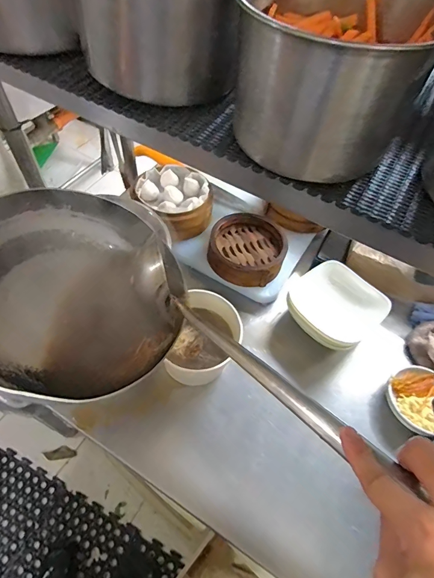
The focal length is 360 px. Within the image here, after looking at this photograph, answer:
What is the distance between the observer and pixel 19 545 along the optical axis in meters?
1.128

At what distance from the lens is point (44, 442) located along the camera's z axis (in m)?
1.284

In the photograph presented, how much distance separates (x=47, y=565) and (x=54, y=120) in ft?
6.298

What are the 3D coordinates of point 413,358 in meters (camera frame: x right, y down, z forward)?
(0.345, 0.123, 0.635)

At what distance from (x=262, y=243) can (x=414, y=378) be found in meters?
0.348

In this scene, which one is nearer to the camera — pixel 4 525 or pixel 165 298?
pixel 165 298

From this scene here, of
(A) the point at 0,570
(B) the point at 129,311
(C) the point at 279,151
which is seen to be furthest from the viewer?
(A) the point at 0,570

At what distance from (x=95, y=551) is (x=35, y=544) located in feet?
0.626

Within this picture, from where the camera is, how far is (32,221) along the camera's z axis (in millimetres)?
487

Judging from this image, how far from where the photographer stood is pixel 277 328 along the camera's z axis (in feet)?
2.240

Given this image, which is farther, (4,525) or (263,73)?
(4,525)

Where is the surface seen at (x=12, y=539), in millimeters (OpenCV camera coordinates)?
(-648, 794, 1137)

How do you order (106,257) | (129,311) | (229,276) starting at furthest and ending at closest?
(229,276) → (106,257) → (129,311)

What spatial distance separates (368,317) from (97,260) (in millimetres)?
472

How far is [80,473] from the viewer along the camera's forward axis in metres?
1.245

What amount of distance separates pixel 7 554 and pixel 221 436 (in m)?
1.035

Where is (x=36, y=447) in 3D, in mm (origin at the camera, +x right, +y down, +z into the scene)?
(-642, 565, 1273)

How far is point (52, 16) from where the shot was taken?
12.30 inches

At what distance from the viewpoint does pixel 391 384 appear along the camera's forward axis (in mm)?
587

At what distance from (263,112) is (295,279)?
1.624 ft

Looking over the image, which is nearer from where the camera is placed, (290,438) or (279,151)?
(279,151)

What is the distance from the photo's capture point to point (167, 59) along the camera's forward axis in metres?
0.291

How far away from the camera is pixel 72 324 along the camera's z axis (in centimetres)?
47.6
